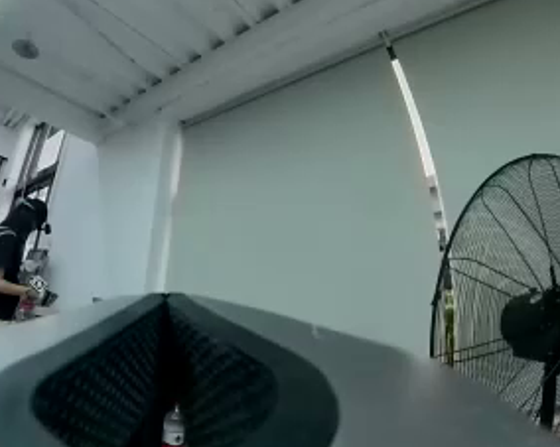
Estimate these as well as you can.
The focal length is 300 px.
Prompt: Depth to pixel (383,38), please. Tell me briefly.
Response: Seen from the camera, pixel (383,38) lies at a depth of 66.9 inches.

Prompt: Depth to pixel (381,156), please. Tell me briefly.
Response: Seen from the camera, pixel (381,156) lies at a depth of 64.9 inches.

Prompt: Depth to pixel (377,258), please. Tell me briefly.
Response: Seen from the camera, pixel (377,258) lies at a depth of 61.9 inches.

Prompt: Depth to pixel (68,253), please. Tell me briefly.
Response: Seen from the camera, pixel (68,253) lies at a depth of 102.4 inches.

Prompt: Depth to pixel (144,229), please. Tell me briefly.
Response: Seen from the camera, pixel (144,229) lies at a depth of 83.2 inches.

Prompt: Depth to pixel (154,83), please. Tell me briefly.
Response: Seen from the camera, pixel (154,83) lies at a depth of 90.4 inches.

